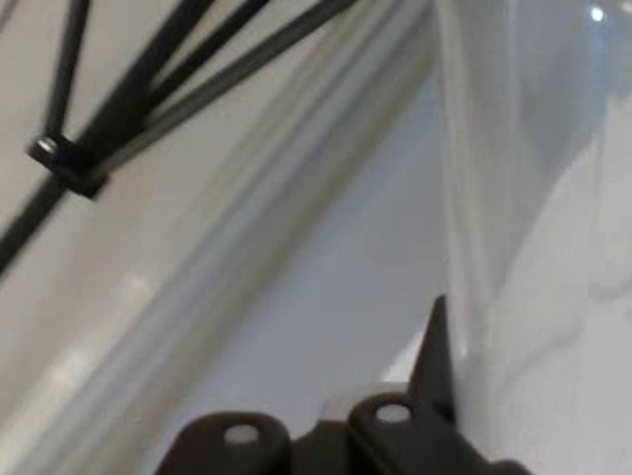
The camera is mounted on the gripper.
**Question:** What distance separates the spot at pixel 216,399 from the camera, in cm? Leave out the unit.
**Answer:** 112.2

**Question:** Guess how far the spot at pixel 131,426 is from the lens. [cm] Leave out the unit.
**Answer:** 121.6

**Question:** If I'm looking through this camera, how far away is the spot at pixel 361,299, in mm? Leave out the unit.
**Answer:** 1021

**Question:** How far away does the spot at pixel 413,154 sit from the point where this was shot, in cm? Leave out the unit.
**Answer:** 106.8

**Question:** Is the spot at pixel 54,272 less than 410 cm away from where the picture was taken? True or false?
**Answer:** true

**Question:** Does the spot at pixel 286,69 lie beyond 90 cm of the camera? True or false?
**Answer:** true

